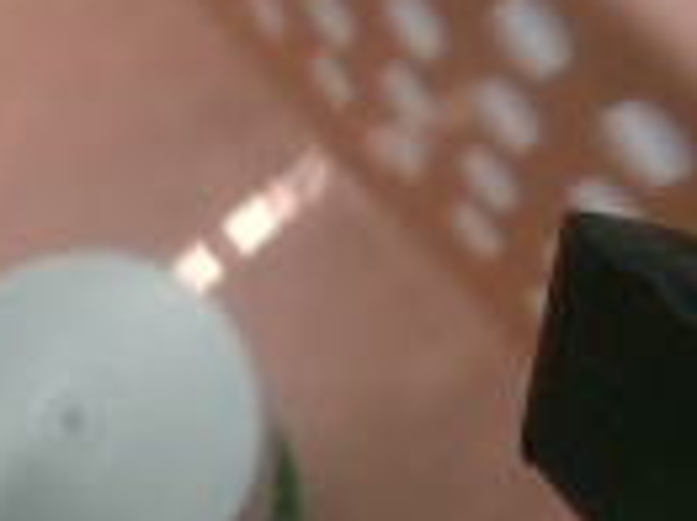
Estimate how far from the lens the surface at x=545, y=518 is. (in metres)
0.174 m
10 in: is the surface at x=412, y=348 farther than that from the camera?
no
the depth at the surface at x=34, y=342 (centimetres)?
12.6 cm
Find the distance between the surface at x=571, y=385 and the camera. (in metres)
0.104 m
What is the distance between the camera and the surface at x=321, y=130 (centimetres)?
19.2 cm
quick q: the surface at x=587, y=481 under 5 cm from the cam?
no
